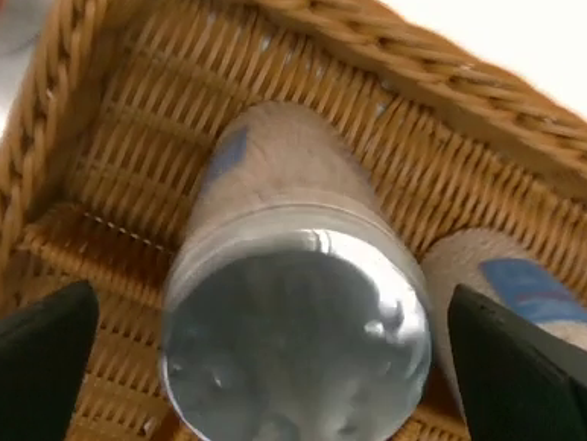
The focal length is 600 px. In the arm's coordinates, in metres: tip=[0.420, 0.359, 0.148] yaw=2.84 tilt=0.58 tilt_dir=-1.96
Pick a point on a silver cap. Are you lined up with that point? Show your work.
Silver cap: pixel (297, 358)
Going straight down, the gripper lands at: (270, 297)
Error right in the picture ≈ 0.005 m
Error up in the picture ≈ -0.002 m
Picture right, in the arm's axes = (cos(yaw), sin(yaw)) = (cos(2.84), sin(2.84)) = (-0.955, 0.297)
Picture up, in the arm's axes = (-sin(yaw), cos(yaw)) = (-0.297, -0.955)
Move = error right × picture right + error up × picture up = 0.005 × (-0.955, 0.297) + (-0.002) × (-0.297, -0.955) = (-0.004, 0.003) m
Goal = tip + move = (0.420, 0.359) + (-0.004, 0.003) = (0.416, 0.362) m
Length of the move = √((-0.004)² + 0.003²) = 0.005 m
Lined up (within 0.02 m)? 0.005 < 0.02, so yes
